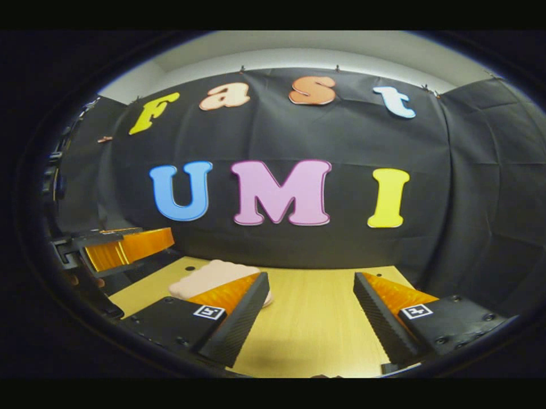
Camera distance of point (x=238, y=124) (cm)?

60.3

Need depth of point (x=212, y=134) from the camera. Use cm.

62.6

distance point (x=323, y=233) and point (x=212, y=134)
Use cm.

65.8

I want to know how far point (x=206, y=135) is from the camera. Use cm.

62.8

